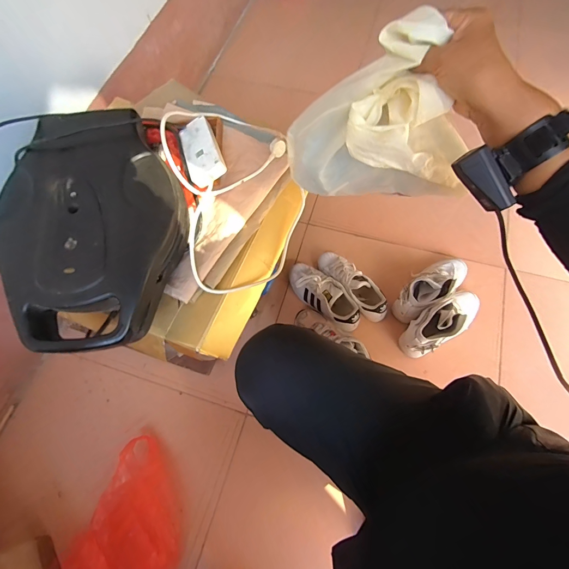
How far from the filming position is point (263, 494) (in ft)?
2.51

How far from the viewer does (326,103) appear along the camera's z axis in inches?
16.36

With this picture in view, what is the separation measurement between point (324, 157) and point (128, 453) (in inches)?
29.98

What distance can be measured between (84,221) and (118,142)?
0.16 metres

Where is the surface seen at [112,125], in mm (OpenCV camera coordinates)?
(-314, -291, 569)

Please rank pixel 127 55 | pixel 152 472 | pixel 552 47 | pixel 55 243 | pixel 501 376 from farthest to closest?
pixel 552 47, pixel 127 55, pixel 501 376, pixel 152 472, pixel 55 243

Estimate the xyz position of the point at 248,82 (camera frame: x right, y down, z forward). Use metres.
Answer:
(-0.153, -0.868, 1.339)

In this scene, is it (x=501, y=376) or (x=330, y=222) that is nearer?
(x=501, y=376)

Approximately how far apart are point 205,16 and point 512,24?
1.27 m

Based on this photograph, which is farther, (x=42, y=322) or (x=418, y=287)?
(x=418, y=287)

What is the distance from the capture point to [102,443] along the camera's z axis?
805 millimetres

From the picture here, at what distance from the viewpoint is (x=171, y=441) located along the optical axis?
782mm

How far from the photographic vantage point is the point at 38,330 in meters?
0.54

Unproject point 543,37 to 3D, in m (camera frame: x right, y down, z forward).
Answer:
(1.061, -1.012, 1.278)

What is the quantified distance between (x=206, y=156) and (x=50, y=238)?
1.051 ft

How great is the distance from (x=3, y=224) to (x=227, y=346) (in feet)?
1.50

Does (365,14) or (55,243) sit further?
(365,14)

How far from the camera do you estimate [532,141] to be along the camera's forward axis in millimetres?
287

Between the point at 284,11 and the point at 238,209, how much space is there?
1279 mm

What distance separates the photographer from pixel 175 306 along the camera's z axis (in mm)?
627

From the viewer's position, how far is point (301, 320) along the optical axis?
2.781ft

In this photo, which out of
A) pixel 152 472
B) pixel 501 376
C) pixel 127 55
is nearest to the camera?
pixel 152 472

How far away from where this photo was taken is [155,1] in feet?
3.15
